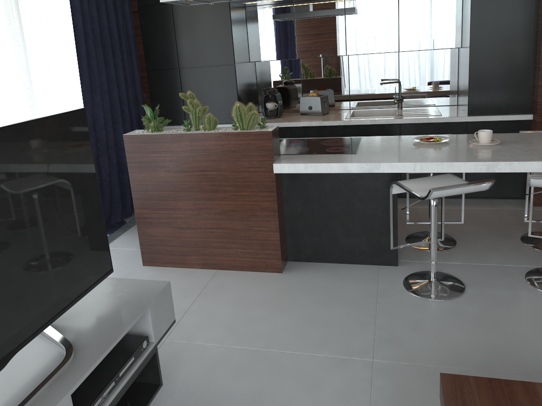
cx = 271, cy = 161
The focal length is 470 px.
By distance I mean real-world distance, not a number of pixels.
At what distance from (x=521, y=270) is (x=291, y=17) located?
3.03 meters

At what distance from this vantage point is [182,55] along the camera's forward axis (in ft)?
14.8

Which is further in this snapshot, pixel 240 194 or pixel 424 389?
pixel 240 194

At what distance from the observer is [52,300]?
1.63 metres

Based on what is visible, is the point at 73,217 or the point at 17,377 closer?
the point at 17,377

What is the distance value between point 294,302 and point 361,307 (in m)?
0.39

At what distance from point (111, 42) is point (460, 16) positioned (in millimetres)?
3164

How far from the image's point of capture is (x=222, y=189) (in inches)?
120

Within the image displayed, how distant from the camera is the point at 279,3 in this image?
4617 millimetres

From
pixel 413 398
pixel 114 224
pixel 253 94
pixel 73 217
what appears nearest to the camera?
pixel 73 217

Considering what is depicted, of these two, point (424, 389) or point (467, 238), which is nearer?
point (424, 389)

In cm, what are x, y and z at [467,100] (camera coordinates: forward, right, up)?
(403, 169, 53)

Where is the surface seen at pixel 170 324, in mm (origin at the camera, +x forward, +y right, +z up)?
(2041, -440, -715)

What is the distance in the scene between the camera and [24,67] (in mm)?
3224

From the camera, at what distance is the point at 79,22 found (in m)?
3.72

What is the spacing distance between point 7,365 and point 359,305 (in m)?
1.78

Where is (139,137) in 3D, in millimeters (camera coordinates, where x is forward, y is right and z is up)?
(3109, -875, 157)

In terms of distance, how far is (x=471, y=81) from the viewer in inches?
155

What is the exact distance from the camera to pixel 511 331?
2.33m

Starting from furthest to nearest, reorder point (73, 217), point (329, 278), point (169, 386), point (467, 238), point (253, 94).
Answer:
point (253, 94), point (467, 238), point (329, 278), point (169, 386), point (73, 217)

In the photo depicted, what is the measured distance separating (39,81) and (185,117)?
152cm

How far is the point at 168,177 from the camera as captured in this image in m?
3.13

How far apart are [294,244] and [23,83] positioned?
86.1 inches
